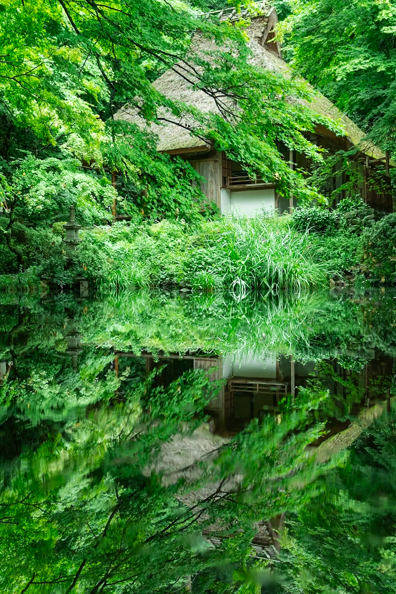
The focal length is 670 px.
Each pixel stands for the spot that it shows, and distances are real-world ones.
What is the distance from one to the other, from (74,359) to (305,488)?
8.59 ft

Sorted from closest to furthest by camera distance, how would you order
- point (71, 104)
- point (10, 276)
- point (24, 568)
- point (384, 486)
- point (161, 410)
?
point (24, 568) → point (384, 486) → point (161, 410) → point (71, 104) → point (10, 276)

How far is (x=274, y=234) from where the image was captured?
11855 millimetres

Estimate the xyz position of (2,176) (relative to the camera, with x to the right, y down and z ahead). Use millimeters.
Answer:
(-2949, -1819, 9976)

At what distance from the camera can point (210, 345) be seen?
4.86 meters

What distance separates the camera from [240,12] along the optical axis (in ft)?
35.0

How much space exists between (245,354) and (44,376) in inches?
57.6

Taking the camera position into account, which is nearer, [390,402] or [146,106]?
[390,402]

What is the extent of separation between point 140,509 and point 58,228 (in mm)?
10829

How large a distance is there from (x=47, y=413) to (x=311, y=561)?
59.7 inches

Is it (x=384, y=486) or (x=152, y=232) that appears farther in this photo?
(x=152, y=232)

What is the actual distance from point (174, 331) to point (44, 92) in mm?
3209

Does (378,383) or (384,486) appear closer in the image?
(384,486)

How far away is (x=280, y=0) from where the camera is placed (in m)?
15.8

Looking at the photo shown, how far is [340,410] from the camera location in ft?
8.70

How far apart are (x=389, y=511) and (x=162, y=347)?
11.2 ft

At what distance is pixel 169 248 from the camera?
1272 centimetres

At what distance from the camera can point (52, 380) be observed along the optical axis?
3.33m

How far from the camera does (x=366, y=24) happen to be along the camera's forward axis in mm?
13925

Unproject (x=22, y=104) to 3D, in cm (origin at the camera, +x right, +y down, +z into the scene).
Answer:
(-195, -214, 738)

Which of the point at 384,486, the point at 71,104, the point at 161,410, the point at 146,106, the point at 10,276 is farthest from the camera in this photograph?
the point at 10,276

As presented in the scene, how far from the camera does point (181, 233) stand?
1252 centimetres

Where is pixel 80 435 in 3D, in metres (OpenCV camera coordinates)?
(-0.40, 0.47, 2.25)
